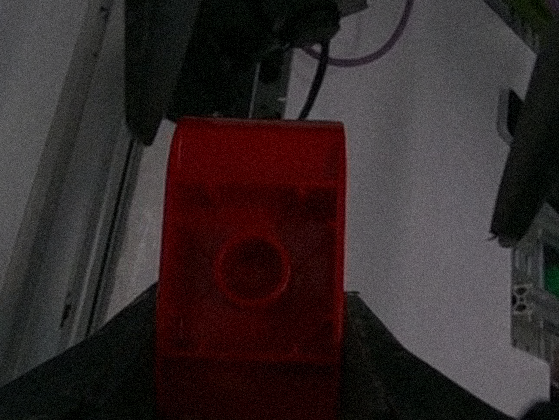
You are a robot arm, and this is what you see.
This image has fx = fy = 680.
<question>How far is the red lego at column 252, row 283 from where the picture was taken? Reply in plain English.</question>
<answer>The red lego at column 252, row 283 has a depth from the camera of 12.0 cm.</answer>
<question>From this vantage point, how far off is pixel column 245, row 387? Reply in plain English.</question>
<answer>Pixel column 245, row 387 sits 11.7 cm from the camera.</answer>
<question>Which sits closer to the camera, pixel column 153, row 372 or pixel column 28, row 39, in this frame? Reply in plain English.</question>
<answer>When pixel column 153, row 372 and pixel column 28, row 39 are compared by distance to the camera, the closer is pixel column 153, row 372.</answer>
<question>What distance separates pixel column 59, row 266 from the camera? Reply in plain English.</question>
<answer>In this image, the depth of pixel column 59, row 266 is roughly 43.6 cm.</answer>
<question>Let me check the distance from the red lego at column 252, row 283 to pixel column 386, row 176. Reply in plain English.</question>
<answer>The straight-line distance between the red lego at column 252, row 283 and pixel column 386, row 176 is 58.1 cm.</answer>
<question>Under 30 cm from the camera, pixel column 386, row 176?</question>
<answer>no</answer>
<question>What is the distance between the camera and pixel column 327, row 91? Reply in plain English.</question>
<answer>The estimated depth of pixel column 327, row 91 from the camera is 65.0 cm.</answer>
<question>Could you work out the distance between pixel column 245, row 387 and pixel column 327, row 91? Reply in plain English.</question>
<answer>The 3D distance between pixel column 245, row 387 and pixel column 327, row 91 comes to 55.5 cm.</answer>
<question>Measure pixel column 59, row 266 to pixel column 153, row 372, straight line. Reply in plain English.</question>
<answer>From pixel column 59, row 266 to pixel column 153, row 372 it is 33.9 cm.</answer>
